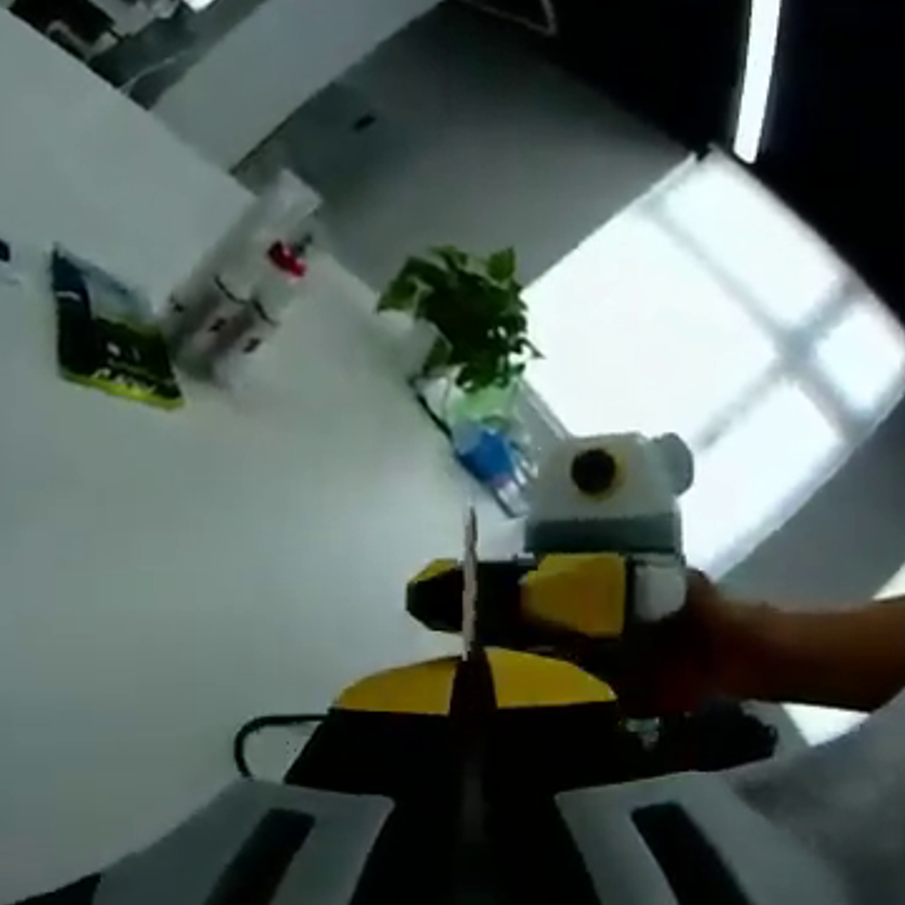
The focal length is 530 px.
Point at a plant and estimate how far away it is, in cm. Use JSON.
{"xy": [466, 295], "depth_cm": 116.9}
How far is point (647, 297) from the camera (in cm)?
243.4
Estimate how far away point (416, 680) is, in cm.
9.3
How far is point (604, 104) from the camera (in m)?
2.722
